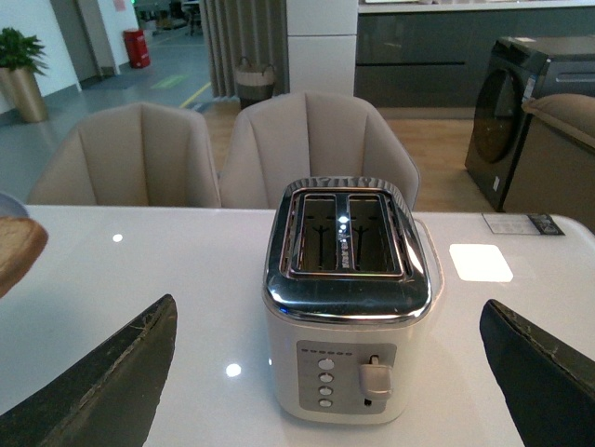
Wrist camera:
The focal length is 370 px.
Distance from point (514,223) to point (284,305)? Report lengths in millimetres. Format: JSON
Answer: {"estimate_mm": 618}
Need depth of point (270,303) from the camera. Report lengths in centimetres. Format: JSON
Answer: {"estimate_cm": 31.6}
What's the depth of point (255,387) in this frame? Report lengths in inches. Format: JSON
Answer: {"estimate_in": 17.6}
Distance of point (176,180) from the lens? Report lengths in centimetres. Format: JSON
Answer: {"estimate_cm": 90.7}
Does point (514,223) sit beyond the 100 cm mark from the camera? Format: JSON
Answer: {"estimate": false}
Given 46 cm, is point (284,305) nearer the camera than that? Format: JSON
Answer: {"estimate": true}
